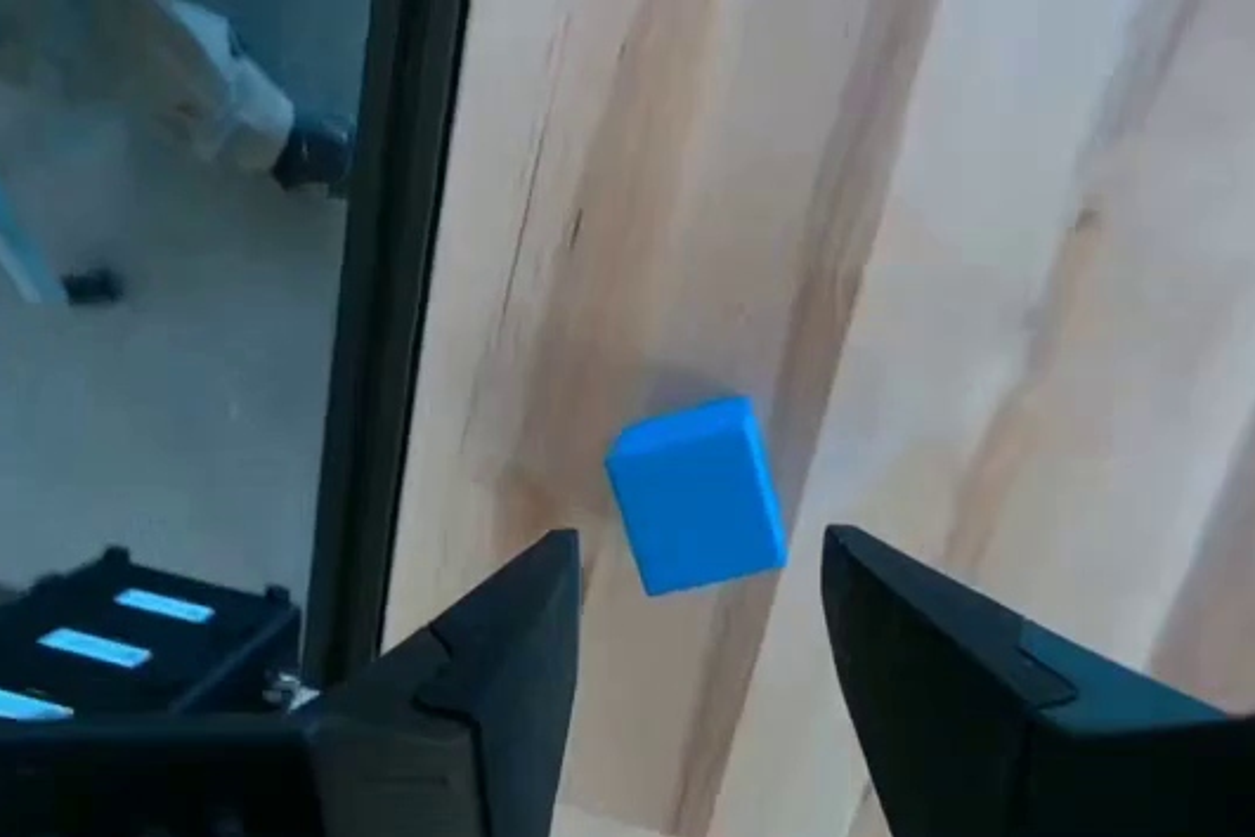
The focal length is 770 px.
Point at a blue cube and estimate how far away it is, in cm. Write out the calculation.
Pixel: (698, 492)
Edges: (623, 517), (771, 478)
Span in the image = √((771 − 623)² + (517 − 478)²) = 153 px
Actual span ≈ 3.1 cm
Distance = focal length × actual span ÷ span in the image = 770 × 3.1 ÷ 153 = 15.6 cm
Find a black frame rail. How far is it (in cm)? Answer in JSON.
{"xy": [398, 355], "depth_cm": 18.7}
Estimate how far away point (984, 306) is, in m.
0.168
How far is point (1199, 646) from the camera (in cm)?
18.1
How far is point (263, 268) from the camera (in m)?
1.114
